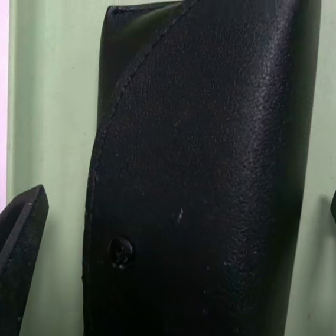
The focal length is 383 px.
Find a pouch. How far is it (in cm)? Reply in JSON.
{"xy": [193, 207], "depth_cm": 11.0}
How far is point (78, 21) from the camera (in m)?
0.148
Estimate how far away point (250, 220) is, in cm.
10.8
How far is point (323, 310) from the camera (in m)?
0.136
